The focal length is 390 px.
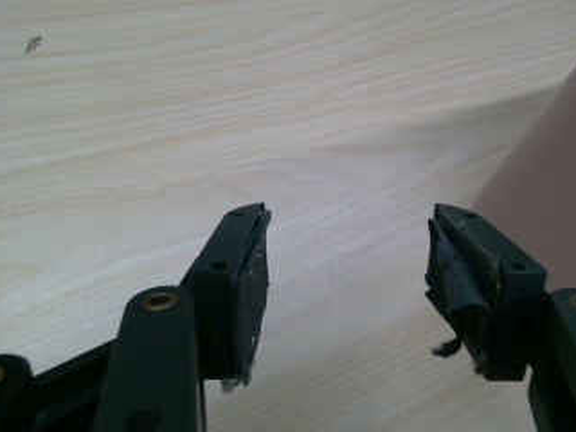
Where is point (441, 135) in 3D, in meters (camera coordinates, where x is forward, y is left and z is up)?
(0.213, -0.087, 0.045)

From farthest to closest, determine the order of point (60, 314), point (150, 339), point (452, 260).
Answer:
point (60, 314) > point (452, 260) > point (150, 339)

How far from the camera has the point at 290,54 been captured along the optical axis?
24.0 cm

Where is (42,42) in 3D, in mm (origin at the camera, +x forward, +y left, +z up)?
(225, 136, 97)

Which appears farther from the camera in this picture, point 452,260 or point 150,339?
point 452,260

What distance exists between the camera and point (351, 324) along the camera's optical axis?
0.151m

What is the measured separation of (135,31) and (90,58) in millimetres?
34

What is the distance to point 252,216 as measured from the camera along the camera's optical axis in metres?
0.098

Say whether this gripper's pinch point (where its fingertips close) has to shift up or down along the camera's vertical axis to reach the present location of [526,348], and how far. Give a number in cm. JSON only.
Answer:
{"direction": "down", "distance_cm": 1.9}

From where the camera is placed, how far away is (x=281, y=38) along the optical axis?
248 mm

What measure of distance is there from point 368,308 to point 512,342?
8.4 centimetres

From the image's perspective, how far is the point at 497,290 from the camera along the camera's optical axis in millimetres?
72

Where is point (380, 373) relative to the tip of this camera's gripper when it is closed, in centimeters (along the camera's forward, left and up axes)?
(3.1, -1.6, -5.2)

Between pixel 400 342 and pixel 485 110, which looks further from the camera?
pixel 485 110

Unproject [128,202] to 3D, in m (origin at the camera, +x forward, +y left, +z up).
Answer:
(0.174, 0.069, 0.006)

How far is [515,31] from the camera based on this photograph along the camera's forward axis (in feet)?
0.927

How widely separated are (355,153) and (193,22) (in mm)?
139

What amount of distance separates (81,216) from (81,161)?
0.101 ft

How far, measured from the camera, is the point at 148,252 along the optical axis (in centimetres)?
16.1

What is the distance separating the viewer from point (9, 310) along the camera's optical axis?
14.4 centimetres

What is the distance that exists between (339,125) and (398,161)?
0.124 feet

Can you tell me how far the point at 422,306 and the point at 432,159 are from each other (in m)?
0.085

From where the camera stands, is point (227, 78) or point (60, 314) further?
point (227, 78)

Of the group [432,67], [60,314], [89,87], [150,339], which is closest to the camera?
[150,339]

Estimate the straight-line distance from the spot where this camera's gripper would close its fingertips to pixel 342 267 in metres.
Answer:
0.056

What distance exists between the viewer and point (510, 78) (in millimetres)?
250

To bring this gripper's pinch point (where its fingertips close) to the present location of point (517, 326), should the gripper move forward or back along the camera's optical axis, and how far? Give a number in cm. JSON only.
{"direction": "back", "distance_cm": 4.0}
